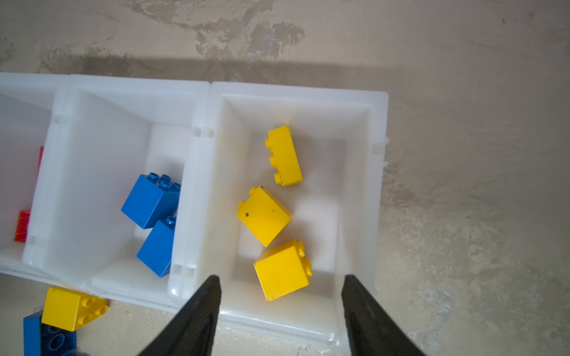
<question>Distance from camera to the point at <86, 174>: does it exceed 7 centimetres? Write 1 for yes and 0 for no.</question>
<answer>1</answer>
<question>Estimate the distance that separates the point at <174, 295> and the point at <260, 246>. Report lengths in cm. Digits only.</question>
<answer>8.7</answer>
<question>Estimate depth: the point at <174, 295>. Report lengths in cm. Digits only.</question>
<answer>13.3</answer>
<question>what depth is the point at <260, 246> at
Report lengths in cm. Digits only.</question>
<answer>20.4</answer>
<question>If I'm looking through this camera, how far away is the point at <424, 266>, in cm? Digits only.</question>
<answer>18.5</answer>
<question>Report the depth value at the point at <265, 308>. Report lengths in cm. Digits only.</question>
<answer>16.5</answer>
